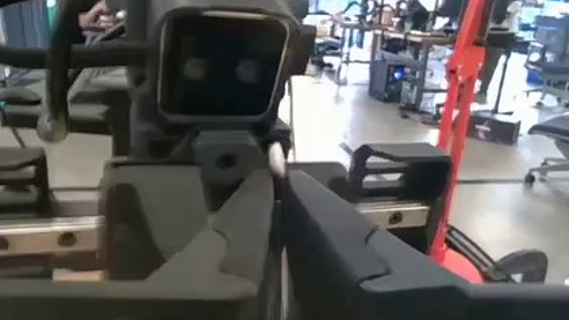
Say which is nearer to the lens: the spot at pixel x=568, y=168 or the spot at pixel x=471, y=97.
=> Checking the spot at pixel x=568, y=168 against the spot at pixel x=471, y=97, the one with less depth is the spot at pixel x=471, y=97.
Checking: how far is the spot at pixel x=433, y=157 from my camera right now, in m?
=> From the lens, the spot at pixel x=433, y=157 is about 0.17 m away.
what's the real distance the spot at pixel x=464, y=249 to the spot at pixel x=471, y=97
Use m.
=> The distance of the spot at pixel x=464, y=249 from the spot at pixel x=471, y=97 is about 0.24 m.
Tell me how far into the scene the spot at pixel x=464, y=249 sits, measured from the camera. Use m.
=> The range from the camera to the spot at pixel x=464, y=249 is 0.66 m.
